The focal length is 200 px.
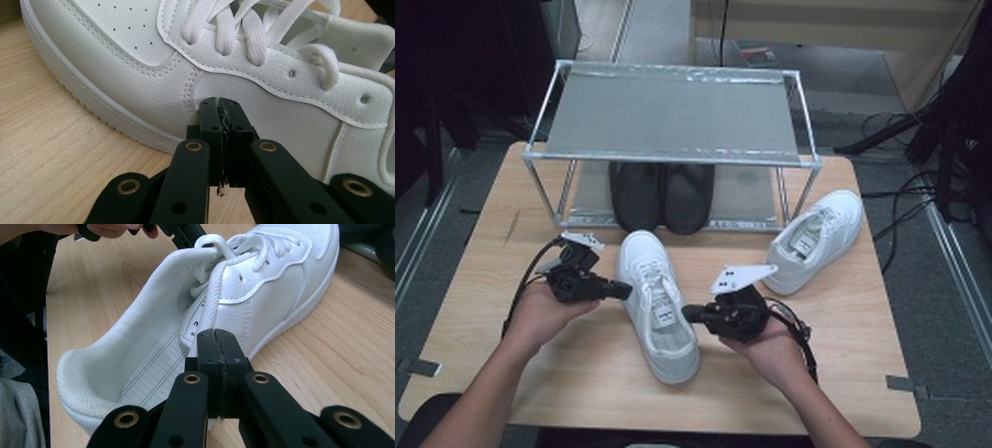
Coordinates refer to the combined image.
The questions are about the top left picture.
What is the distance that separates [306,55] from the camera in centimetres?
9.5

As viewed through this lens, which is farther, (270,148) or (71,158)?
(71,158)

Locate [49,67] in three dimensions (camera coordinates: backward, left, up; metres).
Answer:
(-0.123, 0.091, 0.027)

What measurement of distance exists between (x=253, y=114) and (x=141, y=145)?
0.076 m

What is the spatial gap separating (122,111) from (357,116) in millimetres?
119

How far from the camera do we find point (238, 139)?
78 mm

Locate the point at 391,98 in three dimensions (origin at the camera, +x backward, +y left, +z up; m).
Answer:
(-0.091, -0.088, 0.006)

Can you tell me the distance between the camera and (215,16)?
0.330 feet

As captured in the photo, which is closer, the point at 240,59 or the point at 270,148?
the point at 270,148

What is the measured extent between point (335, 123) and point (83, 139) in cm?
13.9

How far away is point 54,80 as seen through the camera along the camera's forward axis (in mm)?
126

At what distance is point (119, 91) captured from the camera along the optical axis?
4.25 inches

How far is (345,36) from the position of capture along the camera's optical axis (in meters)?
0.102

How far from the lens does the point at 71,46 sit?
0.107 metres

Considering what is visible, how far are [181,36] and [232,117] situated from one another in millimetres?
47

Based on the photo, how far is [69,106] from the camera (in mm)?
125

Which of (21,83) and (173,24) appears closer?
(173,24)
